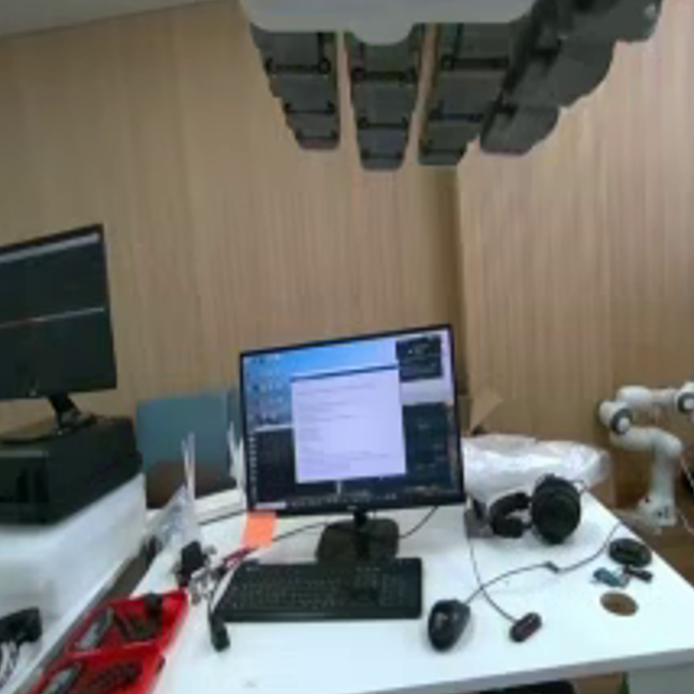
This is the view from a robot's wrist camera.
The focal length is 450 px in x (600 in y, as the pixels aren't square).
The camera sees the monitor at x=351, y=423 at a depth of 1.101 m.
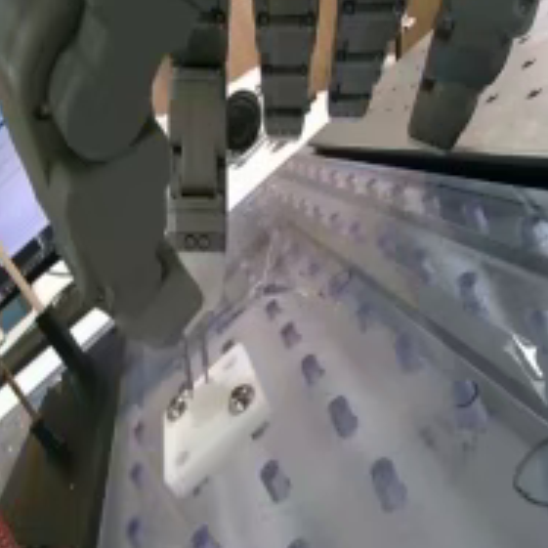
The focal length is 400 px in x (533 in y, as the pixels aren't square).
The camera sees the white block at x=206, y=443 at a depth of 0.137 m.
